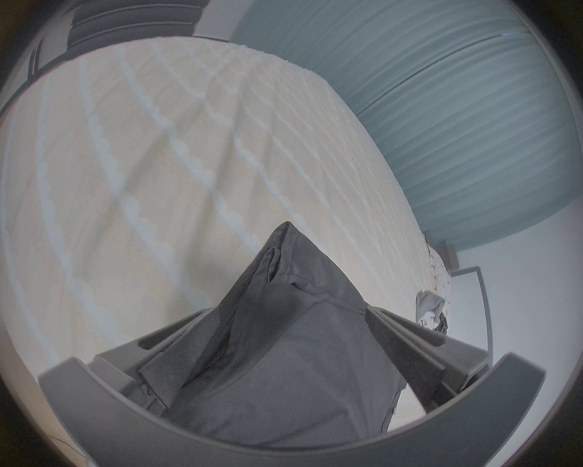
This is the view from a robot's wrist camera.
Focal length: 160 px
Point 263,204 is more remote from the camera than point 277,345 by 5 cm.
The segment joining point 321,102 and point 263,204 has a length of 57 cm.
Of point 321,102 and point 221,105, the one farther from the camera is point 321,102.
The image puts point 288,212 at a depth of 21 cm.
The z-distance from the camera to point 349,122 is 63 cm.
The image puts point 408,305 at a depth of 43 cm.
